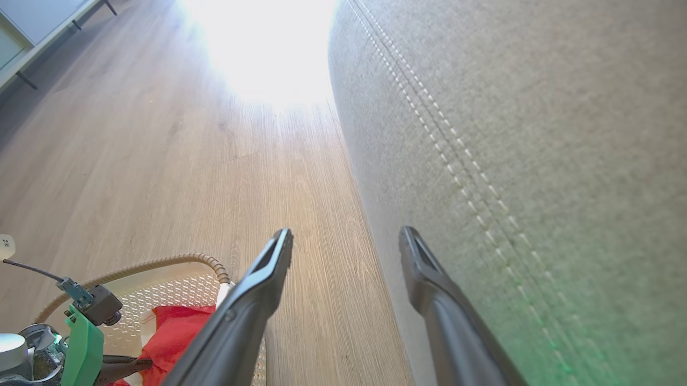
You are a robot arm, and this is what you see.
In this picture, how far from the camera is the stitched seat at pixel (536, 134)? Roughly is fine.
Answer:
That's 10 centimetres.
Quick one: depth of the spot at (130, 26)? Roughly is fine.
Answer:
I'd say 173 centimetres.
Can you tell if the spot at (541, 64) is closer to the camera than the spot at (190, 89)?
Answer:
Yes
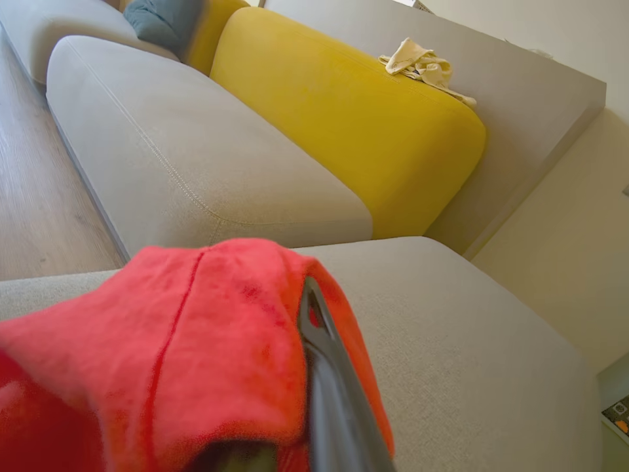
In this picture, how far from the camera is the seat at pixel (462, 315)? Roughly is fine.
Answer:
That's 53 centimetres.
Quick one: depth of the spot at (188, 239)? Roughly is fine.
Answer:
I'd say 54 centimetres.
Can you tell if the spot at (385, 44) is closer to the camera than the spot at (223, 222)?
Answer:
No
